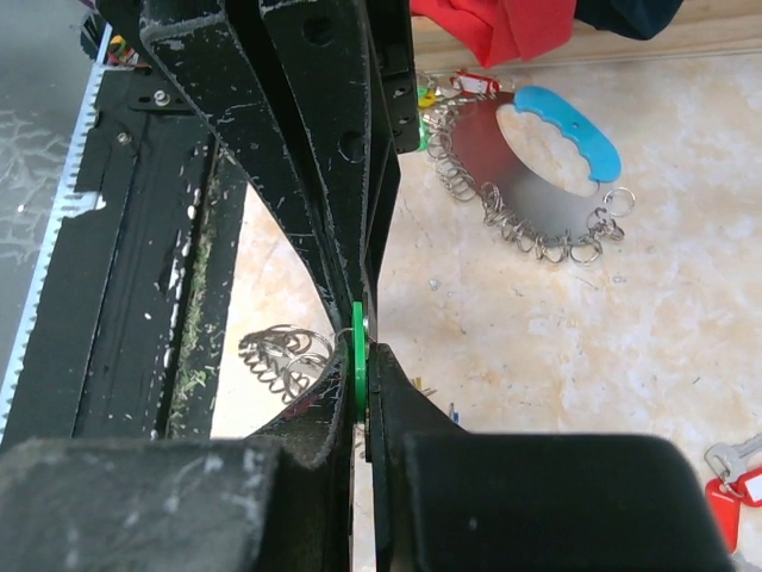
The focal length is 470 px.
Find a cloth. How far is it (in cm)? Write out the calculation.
Location: (631, 18)
Endpoints: (579, 20), (670, 20)
Size in pixels = 670 − 579 = 91 px
Physical size ≈ 6.5 cm
Depth = focal length × physical size / size in pixels = 470 × 6.5 / 91 = 33.6 cm
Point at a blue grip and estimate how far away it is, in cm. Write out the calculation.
Location: (538, 100)
Endpoints: (524, 87), (618, 176)
Size in pixels = √((618 − 524)² + (176 − 87)²) = 129 px
Physical size ≈ 11.6 cm
Depth = focal length × physical size / size in pixels = 470 × 11.6 / 129 = 42.3 cm
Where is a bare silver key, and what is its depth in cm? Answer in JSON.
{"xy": [726, 459], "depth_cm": 32.4}
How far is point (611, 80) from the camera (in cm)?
42.2
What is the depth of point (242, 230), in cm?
39.5
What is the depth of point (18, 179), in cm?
41.2
